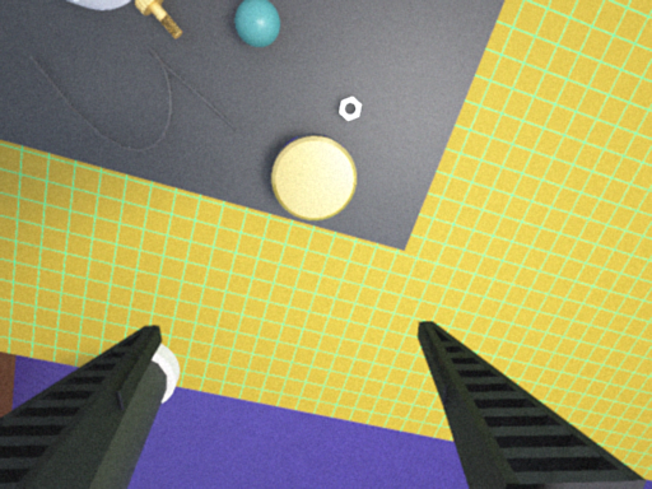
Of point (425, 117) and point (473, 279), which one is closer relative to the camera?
point (425, 117)

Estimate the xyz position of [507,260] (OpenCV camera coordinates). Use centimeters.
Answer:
(21.8, 1.9, 50.6)

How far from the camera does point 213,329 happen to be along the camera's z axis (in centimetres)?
51.3

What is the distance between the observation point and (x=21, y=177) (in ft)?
1.425

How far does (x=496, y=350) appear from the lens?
55.3 centimetres

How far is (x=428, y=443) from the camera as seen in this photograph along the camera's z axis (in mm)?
1718

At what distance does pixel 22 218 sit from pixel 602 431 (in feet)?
2.652

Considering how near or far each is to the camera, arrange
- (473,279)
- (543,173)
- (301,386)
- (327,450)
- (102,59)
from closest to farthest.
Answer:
(102,59)
(543,173)
(473,279)
(301,386)
(327,450)

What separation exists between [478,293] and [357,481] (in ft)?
5.131

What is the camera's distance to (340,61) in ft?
1.351

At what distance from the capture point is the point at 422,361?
551 mm

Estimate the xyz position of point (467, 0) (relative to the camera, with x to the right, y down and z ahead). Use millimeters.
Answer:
(135, -232, 400)

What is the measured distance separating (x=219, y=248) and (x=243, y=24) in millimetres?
231

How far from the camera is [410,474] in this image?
177.4 cm

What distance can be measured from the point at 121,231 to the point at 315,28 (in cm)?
29.3

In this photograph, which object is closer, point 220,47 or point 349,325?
point 220,47

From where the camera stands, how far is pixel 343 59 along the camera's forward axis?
41.1 cm

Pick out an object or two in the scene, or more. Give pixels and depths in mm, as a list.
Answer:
- nut [357, 108]: 419 mm
- can [313, 177]: 416 mm
- bolt [159, 14]: 373 mm
- ball [257, 22]: 360 mm
